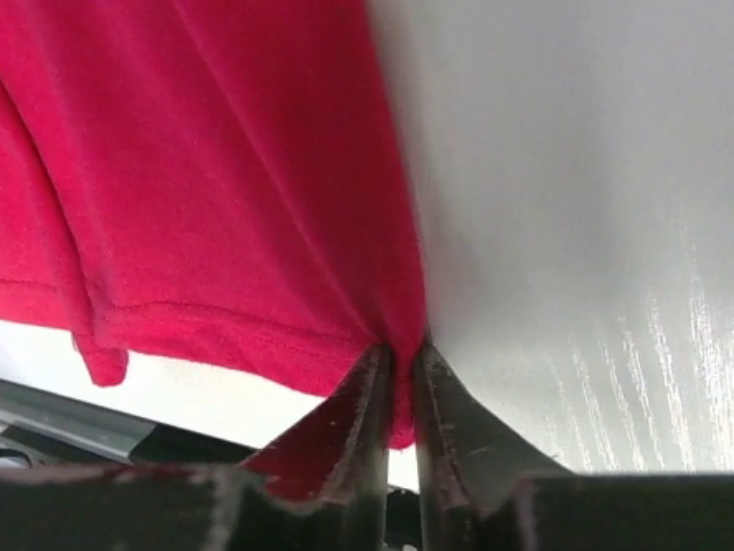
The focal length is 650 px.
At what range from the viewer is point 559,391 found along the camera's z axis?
14.4cm

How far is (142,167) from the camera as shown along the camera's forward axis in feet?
0.54

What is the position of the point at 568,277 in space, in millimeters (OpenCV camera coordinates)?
(39, 0, 124)

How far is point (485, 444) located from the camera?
0.09 metres

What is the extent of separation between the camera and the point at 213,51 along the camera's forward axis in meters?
0.13

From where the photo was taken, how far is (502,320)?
0.14 meters

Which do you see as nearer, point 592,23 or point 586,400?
point 592,23

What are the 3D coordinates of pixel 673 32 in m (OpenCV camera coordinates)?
(0.043, -0.034, 0.088)

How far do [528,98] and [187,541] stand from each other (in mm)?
91

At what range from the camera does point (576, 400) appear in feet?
0.47

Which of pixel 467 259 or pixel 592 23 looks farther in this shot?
pixel 467 259

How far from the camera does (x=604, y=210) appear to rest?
11.1cm

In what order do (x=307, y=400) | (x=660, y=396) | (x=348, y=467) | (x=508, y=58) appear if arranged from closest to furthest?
(x=348, y=467) < (x=508, y=58) < (x=660, y=396) < (x=307, y=400)

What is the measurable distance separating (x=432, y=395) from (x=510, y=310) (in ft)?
0.12

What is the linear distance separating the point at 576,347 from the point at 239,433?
0.509 feet

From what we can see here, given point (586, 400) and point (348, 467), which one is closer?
point (348, 467)

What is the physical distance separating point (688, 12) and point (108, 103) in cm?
12.8

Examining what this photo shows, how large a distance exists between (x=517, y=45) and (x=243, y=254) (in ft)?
0.29

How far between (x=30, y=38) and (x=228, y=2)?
71 mm

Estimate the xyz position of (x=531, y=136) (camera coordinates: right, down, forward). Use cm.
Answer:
(2.8, -2.4, 11.1)

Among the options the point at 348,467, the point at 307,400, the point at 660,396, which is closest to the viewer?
the point at 348,467

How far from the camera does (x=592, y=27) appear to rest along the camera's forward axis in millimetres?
94

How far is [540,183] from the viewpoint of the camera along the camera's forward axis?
0.12 m
